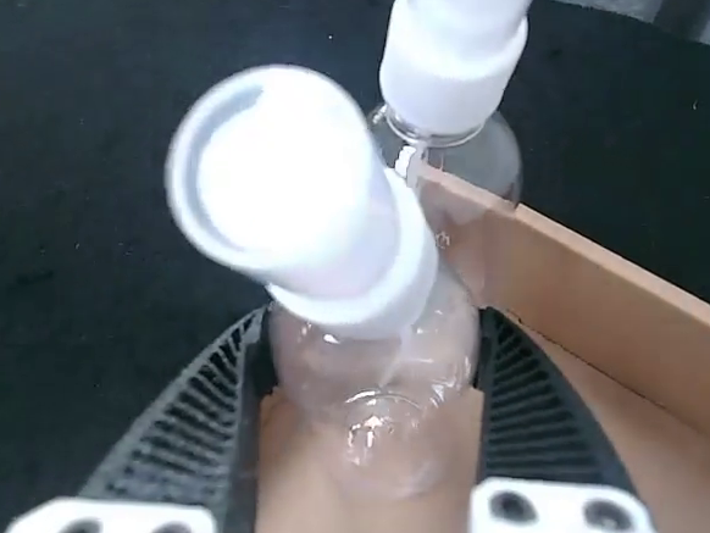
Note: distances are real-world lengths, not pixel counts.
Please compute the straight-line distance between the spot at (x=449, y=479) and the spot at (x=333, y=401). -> 0.081m
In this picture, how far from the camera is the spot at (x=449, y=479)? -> 0.176m
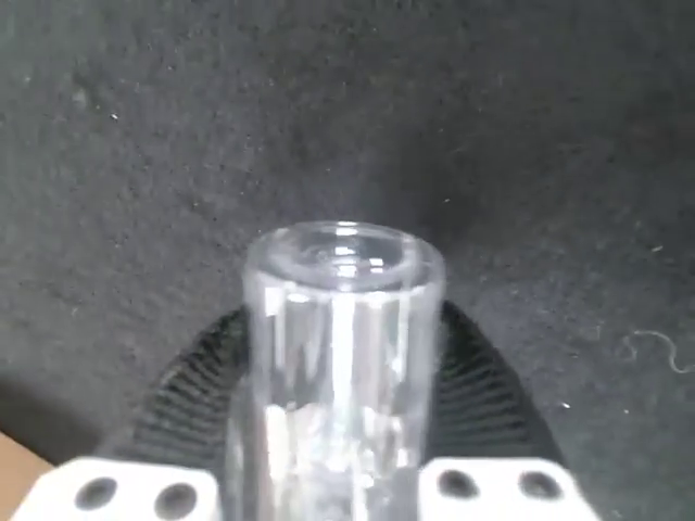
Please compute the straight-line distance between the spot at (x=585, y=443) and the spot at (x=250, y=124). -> 0.133m
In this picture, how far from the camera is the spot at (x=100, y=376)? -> 0.192m
